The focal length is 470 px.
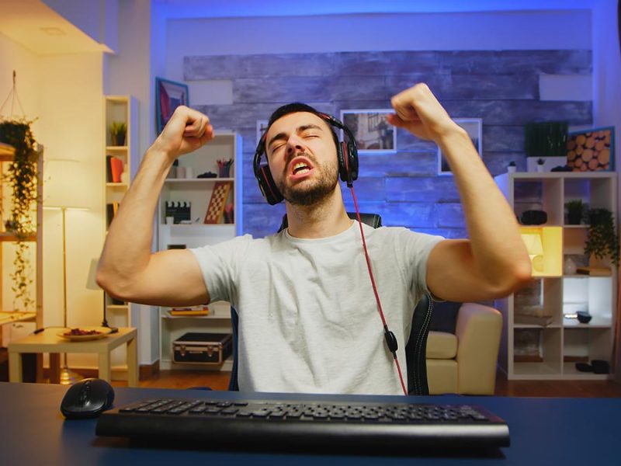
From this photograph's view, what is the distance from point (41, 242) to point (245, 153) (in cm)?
191

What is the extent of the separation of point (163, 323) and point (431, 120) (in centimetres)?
377

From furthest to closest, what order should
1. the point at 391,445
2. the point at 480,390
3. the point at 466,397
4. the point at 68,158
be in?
the point at 68,158 → the point at 480,390 → the point at 466,397 → the point at 391,445

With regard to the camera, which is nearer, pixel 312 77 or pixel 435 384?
pixel 435 384

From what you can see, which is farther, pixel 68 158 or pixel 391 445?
pixel 68 158

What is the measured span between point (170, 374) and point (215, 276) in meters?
3.17

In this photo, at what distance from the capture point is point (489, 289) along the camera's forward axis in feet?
3.15

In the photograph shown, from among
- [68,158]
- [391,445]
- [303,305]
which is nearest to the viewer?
[391,445]

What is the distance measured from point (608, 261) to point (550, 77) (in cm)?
173

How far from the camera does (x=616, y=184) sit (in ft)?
12.7

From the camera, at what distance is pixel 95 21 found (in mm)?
3727

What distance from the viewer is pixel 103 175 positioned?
3.89 meters

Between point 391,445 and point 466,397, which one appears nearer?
point 391,445

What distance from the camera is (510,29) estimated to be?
431 centimetres

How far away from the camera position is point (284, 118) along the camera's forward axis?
4.36 ft

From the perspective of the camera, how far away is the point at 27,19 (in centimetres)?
335

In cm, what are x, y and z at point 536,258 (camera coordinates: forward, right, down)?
(391, 188, 21)

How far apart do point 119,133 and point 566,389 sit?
13.4 ft

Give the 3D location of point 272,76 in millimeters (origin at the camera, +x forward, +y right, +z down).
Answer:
(4426, -363, -1478)

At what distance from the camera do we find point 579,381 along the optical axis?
150 inches

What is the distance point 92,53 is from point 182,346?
2.58 m

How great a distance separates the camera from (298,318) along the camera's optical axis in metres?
1.15

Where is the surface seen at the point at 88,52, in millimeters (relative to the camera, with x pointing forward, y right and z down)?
(3959, -1879, -1525)
